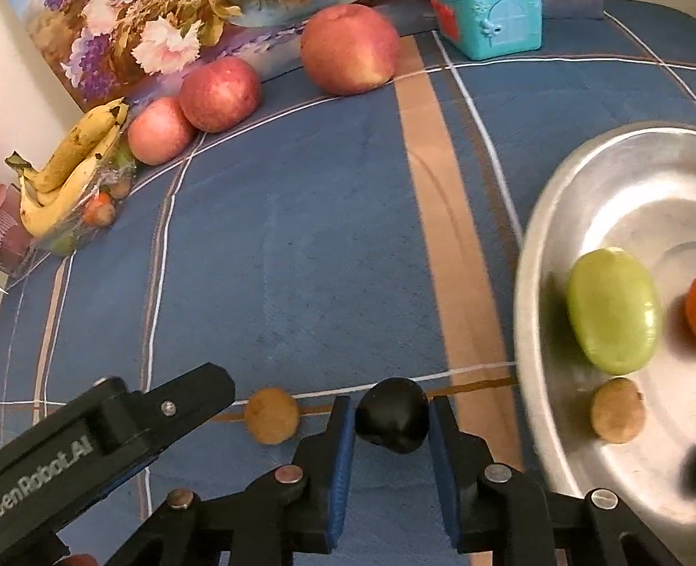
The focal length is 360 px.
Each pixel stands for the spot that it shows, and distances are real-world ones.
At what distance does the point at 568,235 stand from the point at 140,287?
286 millimetres

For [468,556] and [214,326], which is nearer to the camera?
[468,556]

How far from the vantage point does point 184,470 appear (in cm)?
17.1

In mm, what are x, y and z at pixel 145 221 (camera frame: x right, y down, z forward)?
(-186, -59, 287)

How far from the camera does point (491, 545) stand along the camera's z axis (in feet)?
0.190

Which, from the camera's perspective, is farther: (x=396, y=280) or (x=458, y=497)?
(x=396, y=280)

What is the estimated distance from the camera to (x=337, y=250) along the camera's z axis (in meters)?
0.189

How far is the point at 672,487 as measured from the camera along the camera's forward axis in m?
0.083

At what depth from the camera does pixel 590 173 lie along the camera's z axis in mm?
131

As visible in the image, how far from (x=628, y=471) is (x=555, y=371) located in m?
0.058

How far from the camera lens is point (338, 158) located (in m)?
0.218

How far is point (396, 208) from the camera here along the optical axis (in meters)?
0.185

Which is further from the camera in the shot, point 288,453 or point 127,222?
point 127,222

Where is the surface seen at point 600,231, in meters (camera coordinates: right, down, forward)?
(0.120, -0.028, 0.139)

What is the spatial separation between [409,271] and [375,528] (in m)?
0.120

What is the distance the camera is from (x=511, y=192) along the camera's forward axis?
0.164 m

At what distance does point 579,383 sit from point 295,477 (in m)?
0.115

